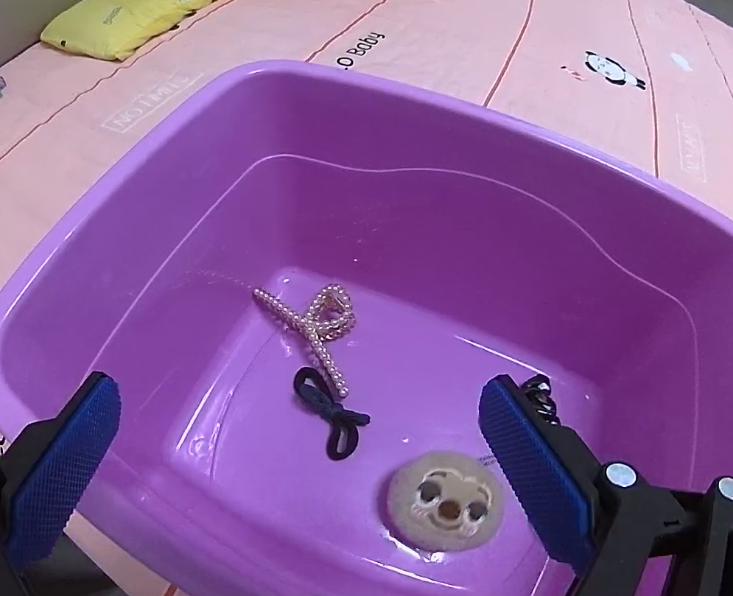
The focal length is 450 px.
Tell me the distance from the camera to the spot at (590, 281). Tell me briefly.
Somewhere near 28 centimetres.

Tell me the distance from the camera to the spot at (66, 9). Tell me briefly.
Somewhere near 60 centimetres.

Tell me the distance from the camera to the spot at (544, 337). Tell me briefly.
Somewhere near 34 centimetres.

Tell me the distance from the camera to the spot at (293, 519). Tell me briefly.
Somewhere near 28 centimetres.

Tell me the distance from the camera to the spot at (446, 357). Tell me briefly.
Somewhere near 35 centimetres.

Tell me the distance from the camera to the spot at (110, 89). Tell me briefly.
Somewhere near 52 centimetres.

